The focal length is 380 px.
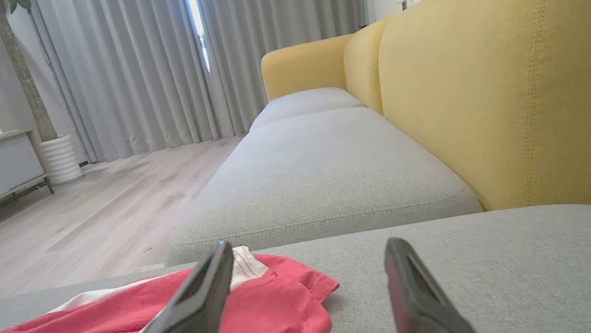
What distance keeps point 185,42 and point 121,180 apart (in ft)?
4.825

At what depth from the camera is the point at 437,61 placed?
83.9cm

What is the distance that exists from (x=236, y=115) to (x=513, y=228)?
11.486ft

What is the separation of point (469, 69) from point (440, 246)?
1.345 ft

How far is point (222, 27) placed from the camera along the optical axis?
3.573m

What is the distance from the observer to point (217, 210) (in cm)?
68.7

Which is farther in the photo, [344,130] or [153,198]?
[153,198]

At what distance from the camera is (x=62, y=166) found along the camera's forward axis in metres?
3.088

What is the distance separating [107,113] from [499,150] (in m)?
3.871

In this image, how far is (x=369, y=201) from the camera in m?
0.616

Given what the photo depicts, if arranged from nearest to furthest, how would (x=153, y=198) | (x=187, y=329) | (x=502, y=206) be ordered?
(x=187, y=329)
(x=502, y=206)
(x=153, y=198)

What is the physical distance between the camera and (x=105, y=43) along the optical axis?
362.7 cm

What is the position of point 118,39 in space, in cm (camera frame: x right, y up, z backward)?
(-160.3, 113.9, -361.5)

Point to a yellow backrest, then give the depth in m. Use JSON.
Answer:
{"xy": [547, 69], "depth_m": 0.503}

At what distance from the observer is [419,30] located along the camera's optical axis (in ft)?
3.225

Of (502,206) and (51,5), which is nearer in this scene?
(502,206)

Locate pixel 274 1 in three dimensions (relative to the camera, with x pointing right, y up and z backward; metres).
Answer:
(-0.177, 1.424, -3.508)

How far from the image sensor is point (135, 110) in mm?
3770
